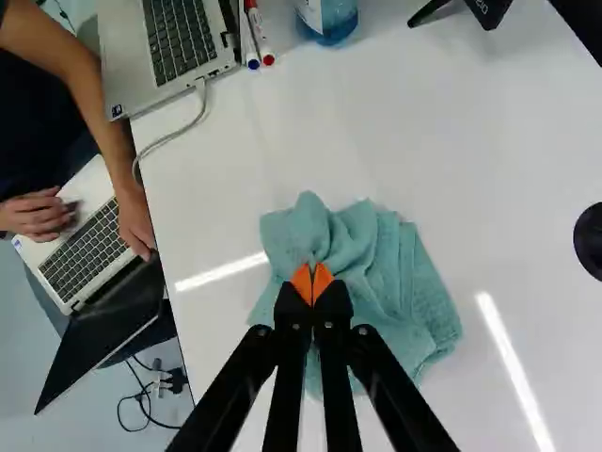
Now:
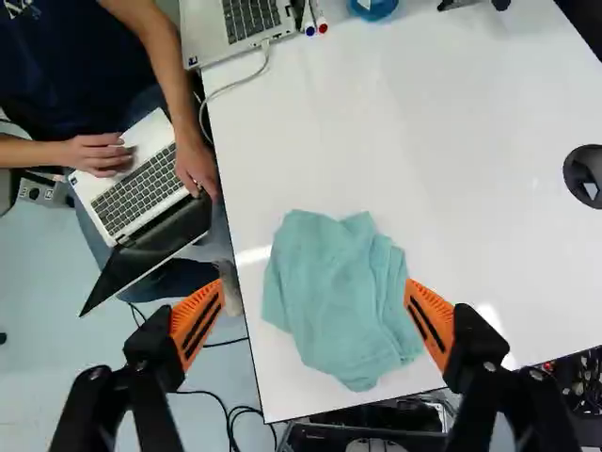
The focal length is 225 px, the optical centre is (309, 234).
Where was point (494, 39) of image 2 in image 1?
[480, 62]
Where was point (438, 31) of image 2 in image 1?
[410, 55]
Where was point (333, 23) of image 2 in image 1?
[281, 51]
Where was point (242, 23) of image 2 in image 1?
[171, 57]
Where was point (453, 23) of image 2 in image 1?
[428, 41]
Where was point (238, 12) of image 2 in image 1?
[166, 44]
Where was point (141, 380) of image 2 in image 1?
on the gripper
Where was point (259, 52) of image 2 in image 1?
[194, 94]
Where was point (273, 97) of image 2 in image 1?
[214, 152]
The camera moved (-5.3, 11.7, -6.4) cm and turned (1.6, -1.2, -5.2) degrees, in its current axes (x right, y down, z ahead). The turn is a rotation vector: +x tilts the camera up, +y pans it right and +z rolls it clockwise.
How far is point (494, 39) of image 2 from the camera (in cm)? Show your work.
Match in image 1: (480, 62)
Lens distortion: too large to triangulate
Depth ≈ 33.0 cm
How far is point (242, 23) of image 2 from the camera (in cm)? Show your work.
Match in image 1: (171, 57)
Lens distortion: small
Corrected for the turn = (171, 57) rotated by (-1.6, 1.2, 5.2) degrees = (196, 58)
Shift in x = 196 - 242 = -46 px
Pixels from centre = 196 - 309 = -113 px
Depth = (focal length * move right - pixels from centre * move ahead) / shift = (225 * (-5.3) - (-113) * (-6.4)) / (-46) = (-1192.5 - 723.2) / (-46) = -1915.7 / (-46) = 41.6 cm
